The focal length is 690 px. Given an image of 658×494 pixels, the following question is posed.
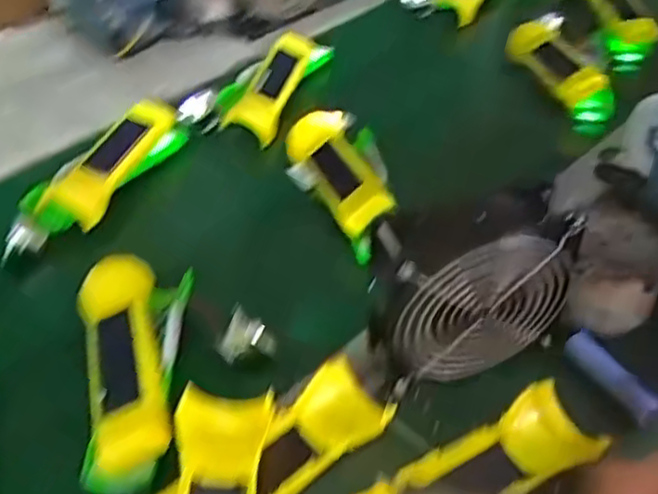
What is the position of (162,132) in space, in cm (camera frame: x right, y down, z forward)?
(-16.1, -11.1, 66.6)

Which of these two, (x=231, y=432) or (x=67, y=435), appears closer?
(x=231, y=432)

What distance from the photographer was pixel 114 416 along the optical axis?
40.0 cm

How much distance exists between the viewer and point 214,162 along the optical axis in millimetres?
757

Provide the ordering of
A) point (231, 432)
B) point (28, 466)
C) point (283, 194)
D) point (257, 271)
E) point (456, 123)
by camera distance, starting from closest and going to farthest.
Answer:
point (231, 432) → point (28, 466) → point (283, 194) → point (257, 271) → point (456, 123)

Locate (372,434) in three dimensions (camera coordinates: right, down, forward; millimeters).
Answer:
(25, 109, 400)

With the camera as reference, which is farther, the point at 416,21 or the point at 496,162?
the point at 496,162

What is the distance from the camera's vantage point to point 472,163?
1.078 meters

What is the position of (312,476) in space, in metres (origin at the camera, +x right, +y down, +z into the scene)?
(-0.010, 0.131, 0.391)

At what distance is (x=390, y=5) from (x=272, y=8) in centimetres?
15.7

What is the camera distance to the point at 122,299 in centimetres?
47.0

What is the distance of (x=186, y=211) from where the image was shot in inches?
31.84

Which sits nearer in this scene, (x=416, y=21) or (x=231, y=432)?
(x=231, y=432)

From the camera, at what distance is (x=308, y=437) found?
0.408 m

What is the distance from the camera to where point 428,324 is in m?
0.404

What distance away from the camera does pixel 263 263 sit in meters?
0.836

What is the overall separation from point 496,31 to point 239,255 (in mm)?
443

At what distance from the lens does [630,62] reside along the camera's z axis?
0.785 metres

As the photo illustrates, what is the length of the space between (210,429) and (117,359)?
0.092 metres

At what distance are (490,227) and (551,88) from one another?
1.214 feet

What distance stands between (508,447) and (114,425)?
8.90 inches

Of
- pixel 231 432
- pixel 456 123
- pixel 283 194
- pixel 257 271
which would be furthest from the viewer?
pixel 456 123

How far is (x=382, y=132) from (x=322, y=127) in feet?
1.429
